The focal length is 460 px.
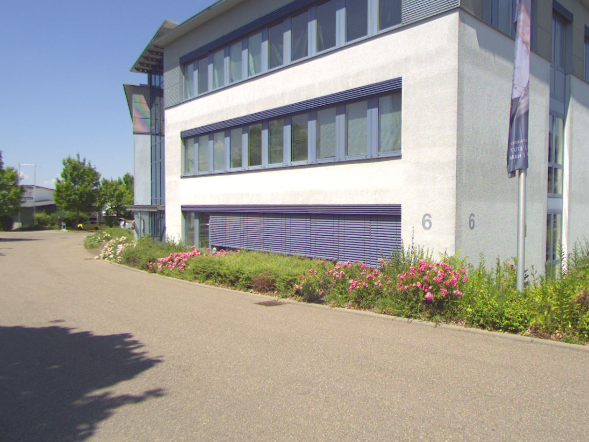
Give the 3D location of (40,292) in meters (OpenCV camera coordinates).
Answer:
(-5.57, 1.51, 10.43)

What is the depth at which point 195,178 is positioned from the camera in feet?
66.6

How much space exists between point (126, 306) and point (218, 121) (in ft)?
37.4

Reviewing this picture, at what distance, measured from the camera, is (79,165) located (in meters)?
62.5

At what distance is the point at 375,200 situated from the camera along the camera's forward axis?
1272cm

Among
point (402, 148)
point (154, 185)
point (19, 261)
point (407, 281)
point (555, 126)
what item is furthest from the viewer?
point (154, 185)

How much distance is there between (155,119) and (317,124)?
1693cm

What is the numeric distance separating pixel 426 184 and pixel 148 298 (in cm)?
696

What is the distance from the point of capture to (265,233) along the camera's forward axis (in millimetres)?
16755

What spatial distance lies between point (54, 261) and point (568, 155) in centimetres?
1956

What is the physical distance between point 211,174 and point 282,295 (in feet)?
35.3

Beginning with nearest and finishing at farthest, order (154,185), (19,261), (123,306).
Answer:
(123,306) → (19,261) → (154,185)

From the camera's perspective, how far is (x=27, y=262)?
1826cm

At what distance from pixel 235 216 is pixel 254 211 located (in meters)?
1.25

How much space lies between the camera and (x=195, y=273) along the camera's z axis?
12390 millimetres

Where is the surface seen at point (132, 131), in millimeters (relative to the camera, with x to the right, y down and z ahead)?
(-10117, -5395, 29438)

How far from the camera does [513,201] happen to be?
12681 mm

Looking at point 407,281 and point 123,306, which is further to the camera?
point 123,306

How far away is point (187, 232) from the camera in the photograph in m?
21.5

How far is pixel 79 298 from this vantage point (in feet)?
31.4

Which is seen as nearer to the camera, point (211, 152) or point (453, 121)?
point (453, 121)

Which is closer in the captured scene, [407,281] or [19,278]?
[407,281]

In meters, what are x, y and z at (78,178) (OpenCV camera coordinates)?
(-27.94, -5.31, 61.52)
